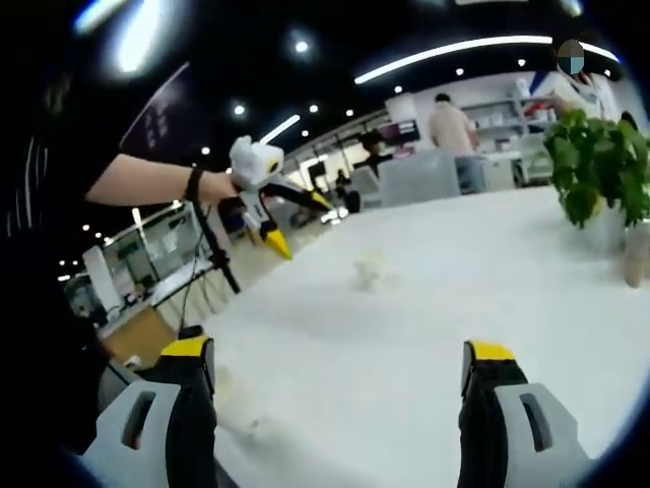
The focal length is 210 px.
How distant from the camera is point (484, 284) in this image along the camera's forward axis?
1.075 feet

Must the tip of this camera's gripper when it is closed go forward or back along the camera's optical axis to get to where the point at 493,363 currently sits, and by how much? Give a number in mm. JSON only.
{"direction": "back", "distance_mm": 61}

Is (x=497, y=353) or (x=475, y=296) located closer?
(x=497, y=353)

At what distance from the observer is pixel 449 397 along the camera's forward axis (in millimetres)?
178

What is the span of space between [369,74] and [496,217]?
346.2 centimetres

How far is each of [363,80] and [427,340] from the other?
12.912 feet

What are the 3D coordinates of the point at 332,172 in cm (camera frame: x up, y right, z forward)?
(195.1, -8.9, 538.4)

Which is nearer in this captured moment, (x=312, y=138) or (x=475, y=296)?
(x=475, y=296)

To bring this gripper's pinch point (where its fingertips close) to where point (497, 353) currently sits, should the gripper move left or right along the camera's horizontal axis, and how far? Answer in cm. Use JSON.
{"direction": "right", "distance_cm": 6.6}

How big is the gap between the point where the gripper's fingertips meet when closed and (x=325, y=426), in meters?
0.178

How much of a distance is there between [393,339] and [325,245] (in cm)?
63.5

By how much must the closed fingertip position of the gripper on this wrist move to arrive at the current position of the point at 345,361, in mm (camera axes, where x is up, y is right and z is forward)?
(-120, 4, 171)

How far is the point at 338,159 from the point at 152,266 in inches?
230.72

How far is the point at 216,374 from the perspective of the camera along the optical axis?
1.094ft

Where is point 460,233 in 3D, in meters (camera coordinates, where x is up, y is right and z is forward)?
(0.041, 0.368, 0.562)

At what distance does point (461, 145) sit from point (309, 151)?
4351 millimetres

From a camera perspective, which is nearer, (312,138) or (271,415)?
(271,415)

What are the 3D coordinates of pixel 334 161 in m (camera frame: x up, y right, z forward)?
(2.266, -0.037, 5.365)

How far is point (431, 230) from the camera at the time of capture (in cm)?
66.1

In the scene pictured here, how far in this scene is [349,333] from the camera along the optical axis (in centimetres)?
35.8

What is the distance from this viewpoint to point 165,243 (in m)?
4.604

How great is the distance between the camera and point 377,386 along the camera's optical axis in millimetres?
235

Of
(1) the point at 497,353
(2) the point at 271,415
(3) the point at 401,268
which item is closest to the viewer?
(1) the point at 497,353

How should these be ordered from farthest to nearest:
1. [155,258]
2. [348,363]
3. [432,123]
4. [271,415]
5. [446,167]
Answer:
[155,258] → [432,123] → [446,167] → [348,363] → [271,415]

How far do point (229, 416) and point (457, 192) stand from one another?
46.25 inches

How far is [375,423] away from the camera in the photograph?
0.183m

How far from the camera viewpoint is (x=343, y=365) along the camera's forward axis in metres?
0.292
